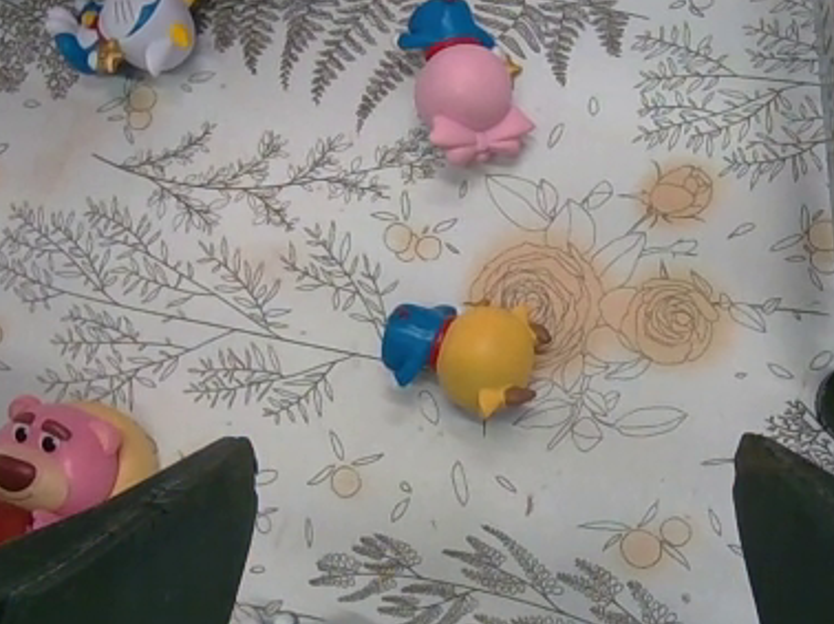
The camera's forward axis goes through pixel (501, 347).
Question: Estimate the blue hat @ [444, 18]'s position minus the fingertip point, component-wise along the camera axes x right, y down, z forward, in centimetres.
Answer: [-1.6, -11.8, 11.2]

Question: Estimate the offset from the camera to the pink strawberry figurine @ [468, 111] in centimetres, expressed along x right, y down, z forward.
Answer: [-1.0, -6.9, 25.4]

